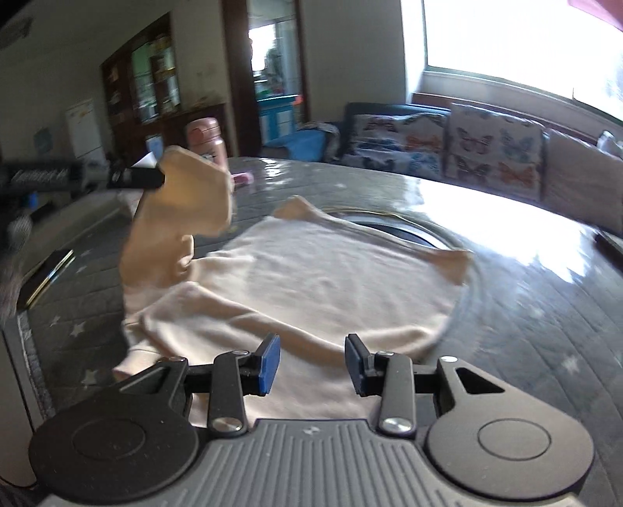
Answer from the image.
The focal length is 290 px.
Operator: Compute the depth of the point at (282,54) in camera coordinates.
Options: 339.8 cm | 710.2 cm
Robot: 339.8 cm
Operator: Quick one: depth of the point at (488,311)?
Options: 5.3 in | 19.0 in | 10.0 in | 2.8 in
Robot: 10.0 in
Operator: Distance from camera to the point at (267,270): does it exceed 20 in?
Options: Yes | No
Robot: No
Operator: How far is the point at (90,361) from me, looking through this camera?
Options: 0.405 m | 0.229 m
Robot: 0.229 m
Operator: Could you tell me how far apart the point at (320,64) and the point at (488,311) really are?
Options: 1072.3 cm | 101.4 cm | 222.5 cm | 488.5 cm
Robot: 222.5 cm
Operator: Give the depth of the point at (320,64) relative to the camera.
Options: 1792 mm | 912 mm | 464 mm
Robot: 1792 mm
